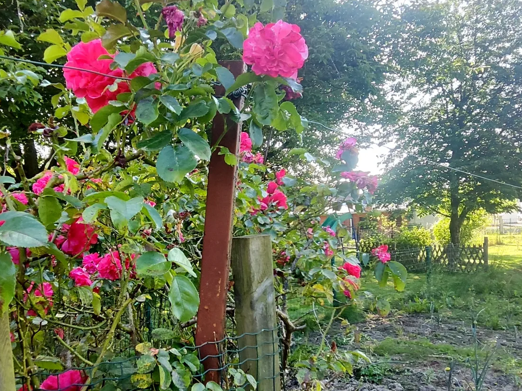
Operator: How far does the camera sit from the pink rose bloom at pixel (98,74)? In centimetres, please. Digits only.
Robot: 65.5
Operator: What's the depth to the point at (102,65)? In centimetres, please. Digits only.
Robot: 65.9
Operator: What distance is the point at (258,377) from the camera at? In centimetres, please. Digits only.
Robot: 81.8
